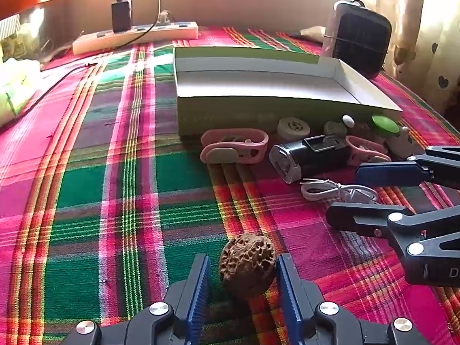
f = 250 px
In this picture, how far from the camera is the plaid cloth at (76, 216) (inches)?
5.3
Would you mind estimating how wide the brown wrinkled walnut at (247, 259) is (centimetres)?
2.4
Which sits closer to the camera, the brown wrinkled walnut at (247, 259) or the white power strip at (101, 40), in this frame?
brown wrinkled walnut
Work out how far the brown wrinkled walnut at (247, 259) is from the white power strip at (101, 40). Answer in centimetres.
48.9
